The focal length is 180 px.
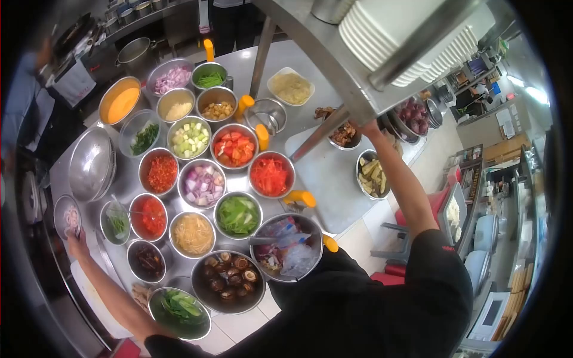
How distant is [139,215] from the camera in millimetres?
405

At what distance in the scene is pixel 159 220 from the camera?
0.426 meters

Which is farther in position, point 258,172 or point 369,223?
point 369,223

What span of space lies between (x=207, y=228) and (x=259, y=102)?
1.191 feet

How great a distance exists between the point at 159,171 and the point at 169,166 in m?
0.032

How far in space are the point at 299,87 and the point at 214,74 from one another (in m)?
0.303

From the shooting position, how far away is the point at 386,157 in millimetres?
383

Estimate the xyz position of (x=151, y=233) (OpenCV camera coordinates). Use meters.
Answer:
(-0.361, 0.178, 0.405)

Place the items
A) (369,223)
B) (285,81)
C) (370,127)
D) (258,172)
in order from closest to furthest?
(370,127), (258,172), (285,81), (369,223)

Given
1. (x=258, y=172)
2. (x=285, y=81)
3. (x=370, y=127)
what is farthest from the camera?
(x=285, y=81)

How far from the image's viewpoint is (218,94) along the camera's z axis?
1.819 ft

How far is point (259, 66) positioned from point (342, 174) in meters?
0.414

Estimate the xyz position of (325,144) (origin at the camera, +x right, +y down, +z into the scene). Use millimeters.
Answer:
(156, -88, 601)

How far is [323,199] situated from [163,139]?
1.714ft

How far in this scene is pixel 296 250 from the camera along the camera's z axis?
0.467 m

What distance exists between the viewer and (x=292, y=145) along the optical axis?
0.561 meters

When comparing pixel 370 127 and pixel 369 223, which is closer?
pixel 370 127

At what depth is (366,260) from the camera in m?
1.481

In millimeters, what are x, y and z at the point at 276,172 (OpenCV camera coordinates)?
(-7, 5, 512)

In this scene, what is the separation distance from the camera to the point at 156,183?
1.416 ft

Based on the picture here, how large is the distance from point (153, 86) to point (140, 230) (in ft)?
1.550

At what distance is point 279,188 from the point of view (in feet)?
1.677

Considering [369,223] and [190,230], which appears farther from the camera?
[369,223]
